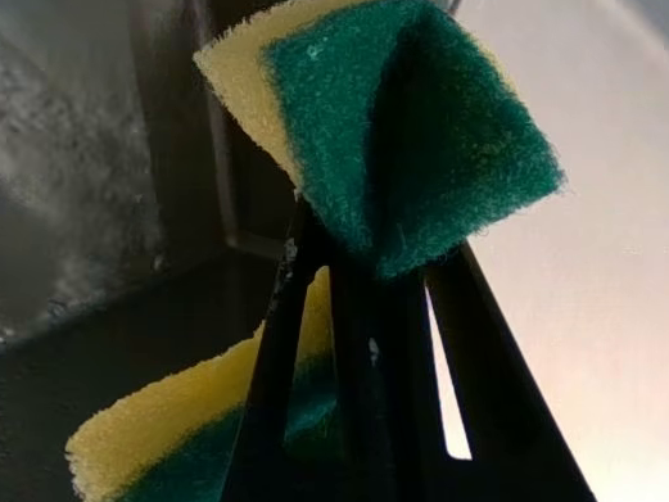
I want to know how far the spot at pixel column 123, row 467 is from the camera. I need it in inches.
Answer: 4.8 in
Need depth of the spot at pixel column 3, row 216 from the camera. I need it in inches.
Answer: 21.6 in
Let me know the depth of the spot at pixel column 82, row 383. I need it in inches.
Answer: 20.2 in
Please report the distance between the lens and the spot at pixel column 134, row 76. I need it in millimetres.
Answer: 619 mm
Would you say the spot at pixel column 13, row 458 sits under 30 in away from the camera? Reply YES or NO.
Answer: YES
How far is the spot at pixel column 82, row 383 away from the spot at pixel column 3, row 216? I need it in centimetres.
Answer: 12.7 cm
